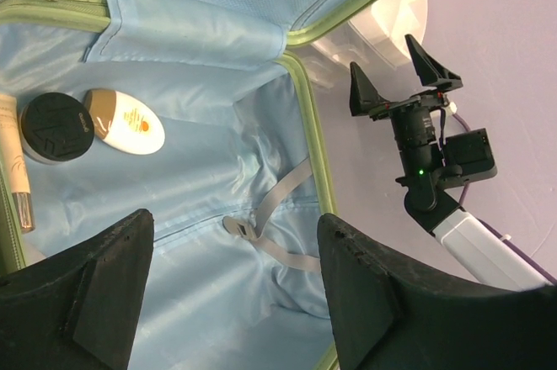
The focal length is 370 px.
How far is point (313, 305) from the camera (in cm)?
55.2
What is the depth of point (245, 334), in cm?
50.8
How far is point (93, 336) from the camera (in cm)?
8.8
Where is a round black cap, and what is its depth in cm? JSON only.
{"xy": [55, 119], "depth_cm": 32.4}
